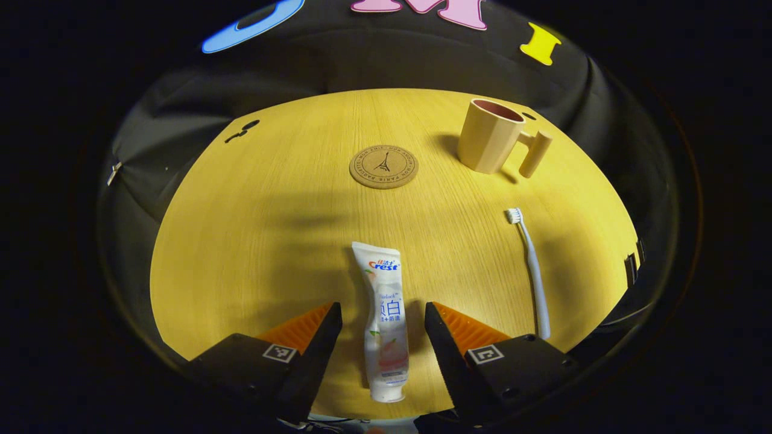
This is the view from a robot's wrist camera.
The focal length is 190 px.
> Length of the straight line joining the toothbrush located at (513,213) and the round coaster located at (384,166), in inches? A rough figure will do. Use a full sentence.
The distance of the toothbrush located at (513,213) from the round coaster located at (384,166) is about 7 inches.
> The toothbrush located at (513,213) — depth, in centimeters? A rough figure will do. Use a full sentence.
Measured from the camera, the toothbrush located at (513,213) is 20 centimeters away.
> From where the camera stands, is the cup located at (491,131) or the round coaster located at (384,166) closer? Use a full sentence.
From the camera's viewpoint, the closer of the cup located at (491,131) and the round coaster located at (384,166) is the cup.
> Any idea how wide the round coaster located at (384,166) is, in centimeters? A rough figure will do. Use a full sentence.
The round coaster located at (384,166) measures 9 centimeters across.
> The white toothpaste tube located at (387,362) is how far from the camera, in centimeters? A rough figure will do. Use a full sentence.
The white toothpaste tube located at (387,362) is at a depth of 10 centimeters.
